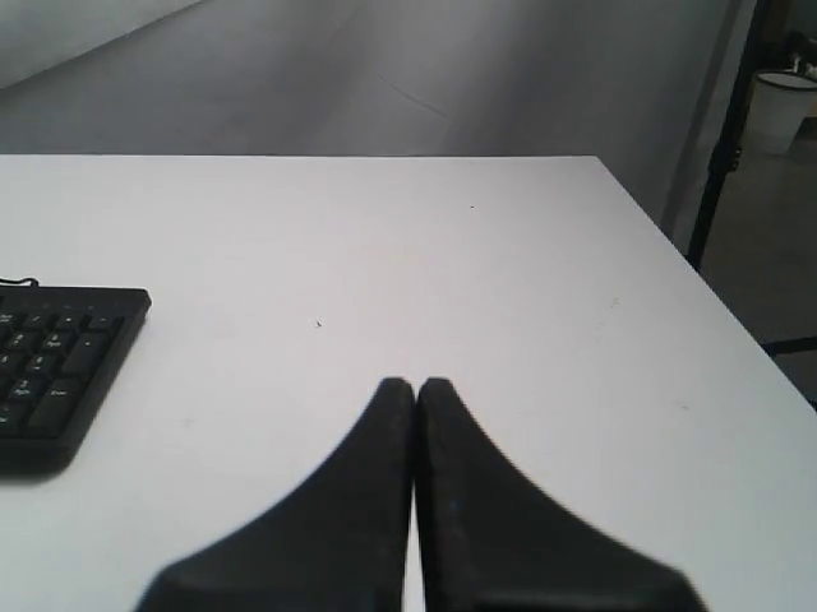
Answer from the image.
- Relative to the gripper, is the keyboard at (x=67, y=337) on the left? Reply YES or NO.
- YES
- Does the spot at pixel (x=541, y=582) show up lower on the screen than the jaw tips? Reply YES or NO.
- YES
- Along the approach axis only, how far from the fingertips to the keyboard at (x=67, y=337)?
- 23.7cm
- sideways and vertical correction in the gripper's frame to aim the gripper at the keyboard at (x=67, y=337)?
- left: 19.8cm, down: 8.8cm
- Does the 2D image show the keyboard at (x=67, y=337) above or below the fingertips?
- above
